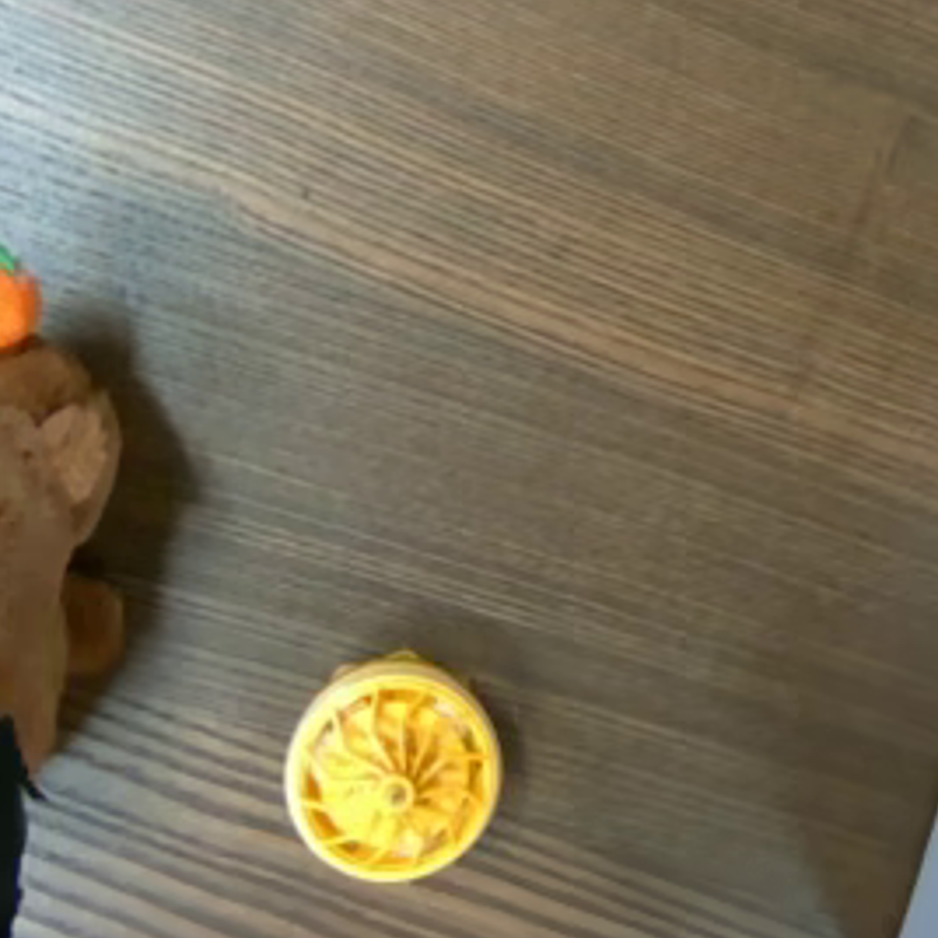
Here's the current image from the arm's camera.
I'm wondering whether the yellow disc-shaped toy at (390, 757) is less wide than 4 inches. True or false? True.
